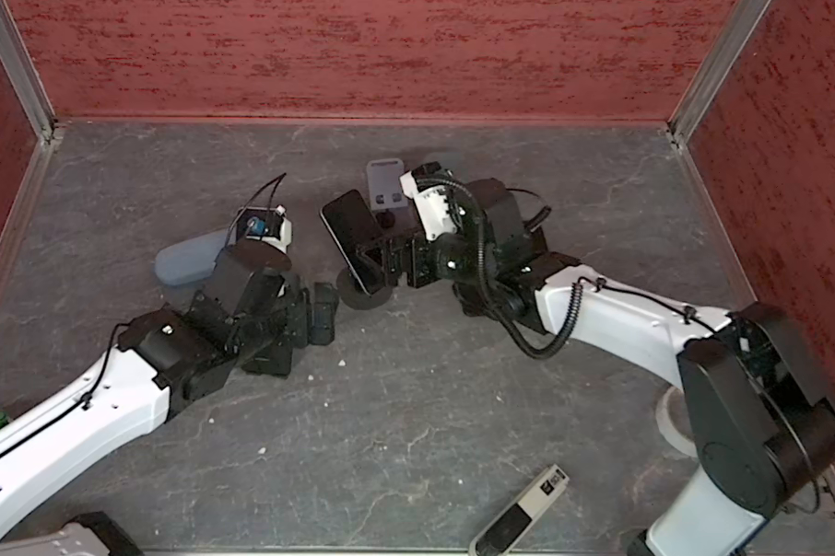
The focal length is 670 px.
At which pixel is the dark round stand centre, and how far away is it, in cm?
(349, 288), 97.8 cm
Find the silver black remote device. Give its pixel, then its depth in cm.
(492, 549), 74.1 cm
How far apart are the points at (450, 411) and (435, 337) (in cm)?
10.7
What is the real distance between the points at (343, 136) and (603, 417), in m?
0.618
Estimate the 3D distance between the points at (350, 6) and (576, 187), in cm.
49.3
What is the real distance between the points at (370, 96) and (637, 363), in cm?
74.9
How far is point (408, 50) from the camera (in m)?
1.131
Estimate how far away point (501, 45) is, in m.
1.125
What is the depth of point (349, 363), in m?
0.940
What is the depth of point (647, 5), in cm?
106.8
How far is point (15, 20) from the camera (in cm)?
110.1
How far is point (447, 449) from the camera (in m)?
0.867
